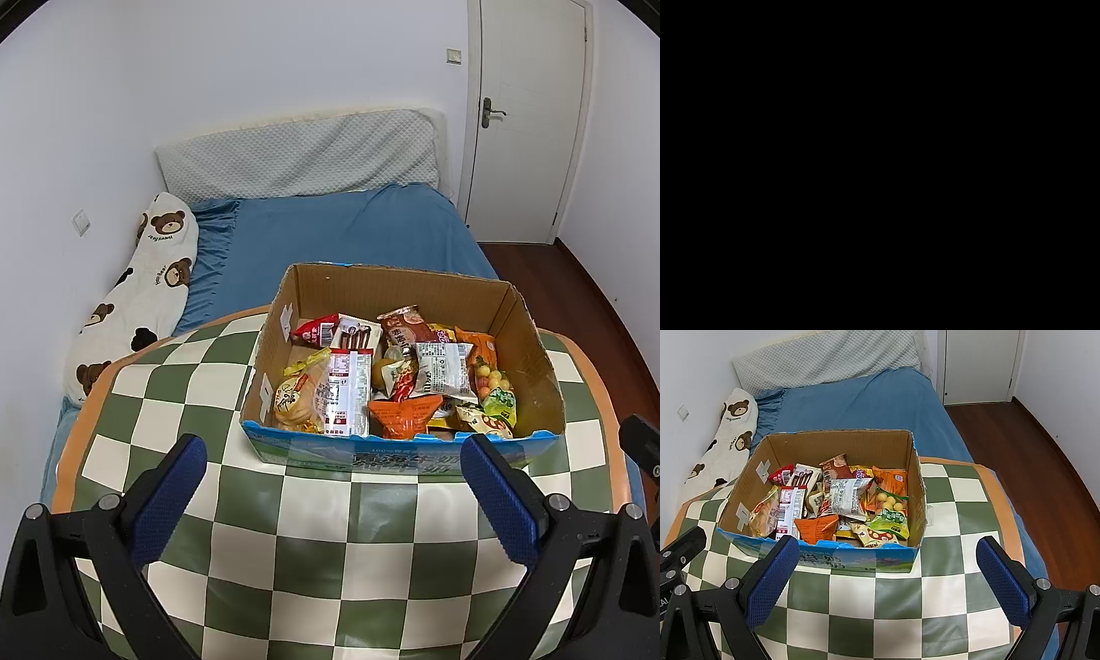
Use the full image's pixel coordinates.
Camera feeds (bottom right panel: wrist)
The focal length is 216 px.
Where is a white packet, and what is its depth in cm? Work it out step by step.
Pixel: (848, 498)
Opposite edges: (845, 516), (852, 478)
Size in the image = sqrt((852 - 845)**2 + (516 - 478)**2) = 39 px
Real size ~ 6.7 cm
Distance = focal length * real size / size in the image = 216 * 6.7 / 39 = 37.1 cm
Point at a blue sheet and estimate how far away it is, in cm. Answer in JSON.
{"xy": [861, 406], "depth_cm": 122.9}
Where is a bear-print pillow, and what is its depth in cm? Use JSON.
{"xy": [728, 434], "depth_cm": 106.5}
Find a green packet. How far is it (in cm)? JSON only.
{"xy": [892, 518], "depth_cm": 35.1}
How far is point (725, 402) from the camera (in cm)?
115.8
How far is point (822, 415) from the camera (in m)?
1.217
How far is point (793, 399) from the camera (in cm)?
136.9
